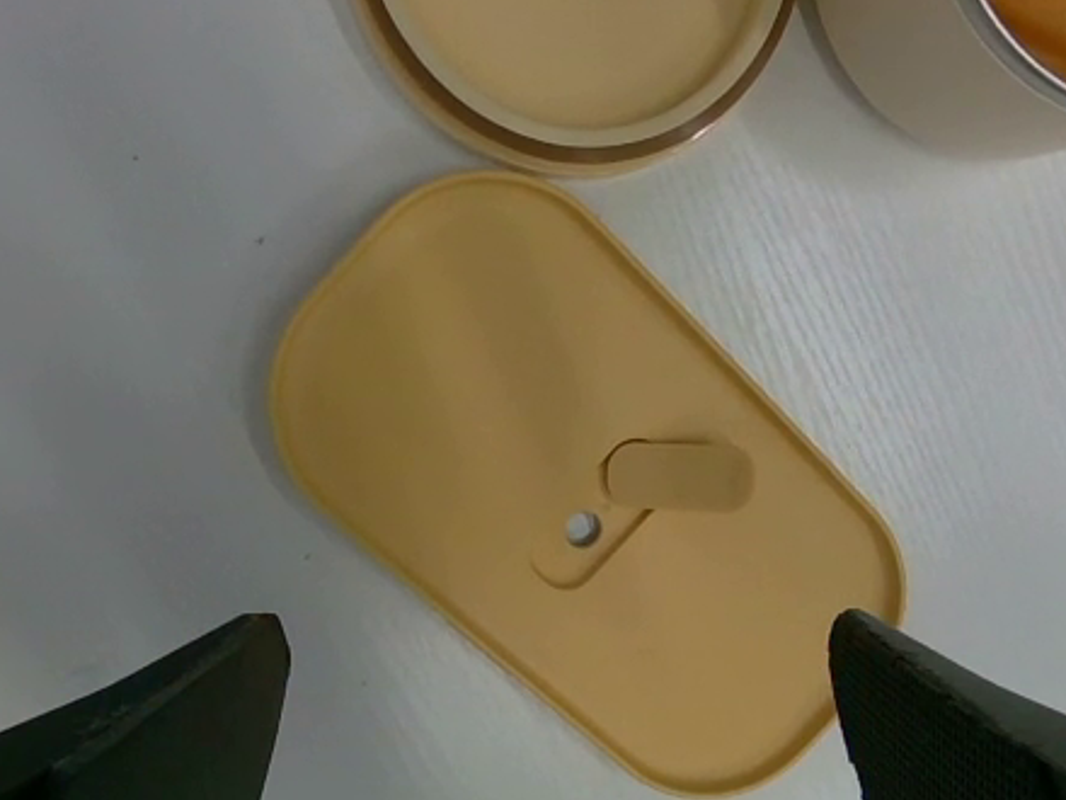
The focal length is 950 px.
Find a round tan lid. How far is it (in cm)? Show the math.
Location: (565, 52)
Opposite edges: (381, 53), (769, 53)
Span in the image = 769 − 381 = 388 px
True span ≈ 9.7 cm
Depth = focal length × true span ÷ span in the image = 950 × 9.7 ÷ 388 = 23.8 cm
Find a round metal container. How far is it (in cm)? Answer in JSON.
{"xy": [914, 35], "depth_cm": 21.5}
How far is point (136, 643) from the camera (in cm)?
24.6
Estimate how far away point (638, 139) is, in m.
0.236
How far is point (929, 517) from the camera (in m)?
0.280
